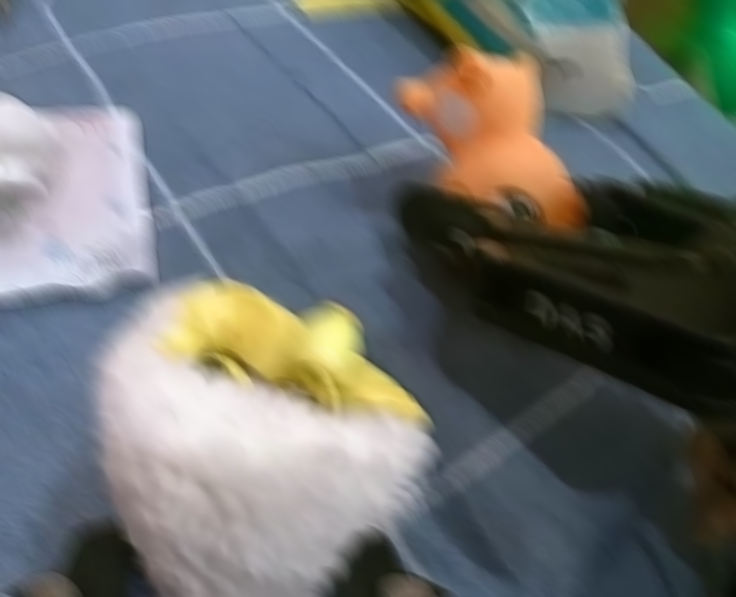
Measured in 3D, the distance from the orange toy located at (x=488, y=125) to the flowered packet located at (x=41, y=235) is 0.155 metres.
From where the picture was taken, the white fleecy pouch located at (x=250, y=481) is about 0.080 metres away.
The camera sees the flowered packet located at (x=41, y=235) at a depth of 0.173 metres.
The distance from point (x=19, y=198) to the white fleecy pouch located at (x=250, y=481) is 0.148 metres.
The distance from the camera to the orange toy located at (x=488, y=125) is 0.204 metres.
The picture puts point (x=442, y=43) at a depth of 0.347 metres.
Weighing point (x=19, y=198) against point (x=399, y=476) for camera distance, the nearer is point (x=399, y=476).
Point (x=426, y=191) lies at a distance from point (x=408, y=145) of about 0.070 metres.
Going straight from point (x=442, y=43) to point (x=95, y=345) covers 0.279 metres.
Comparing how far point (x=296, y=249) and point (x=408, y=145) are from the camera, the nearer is point (x=296, y=249).
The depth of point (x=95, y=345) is 0.167 metres.
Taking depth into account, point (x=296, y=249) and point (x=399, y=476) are 0.131 metres apart.
